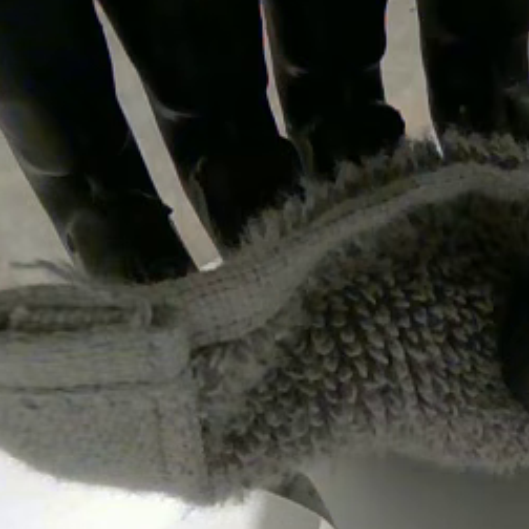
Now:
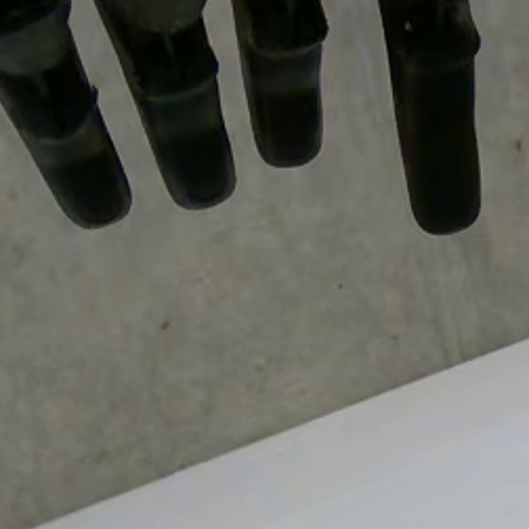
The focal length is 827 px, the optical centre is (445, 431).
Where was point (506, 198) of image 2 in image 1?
out of view
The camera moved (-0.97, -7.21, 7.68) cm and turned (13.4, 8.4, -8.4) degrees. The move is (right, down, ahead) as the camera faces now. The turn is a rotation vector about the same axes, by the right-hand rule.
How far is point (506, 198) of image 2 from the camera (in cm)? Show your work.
In image 1: out of view, so can't triangulate
Depth by eye ≈ 66.1 cm
